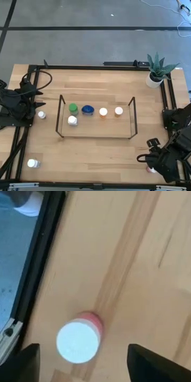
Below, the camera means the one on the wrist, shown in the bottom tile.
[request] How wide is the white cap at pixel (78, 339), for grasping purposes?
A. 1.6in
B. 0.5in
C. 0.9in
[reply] A
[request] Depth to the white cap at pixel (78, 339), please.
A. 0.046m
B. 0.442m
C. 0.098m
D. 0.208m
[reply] D
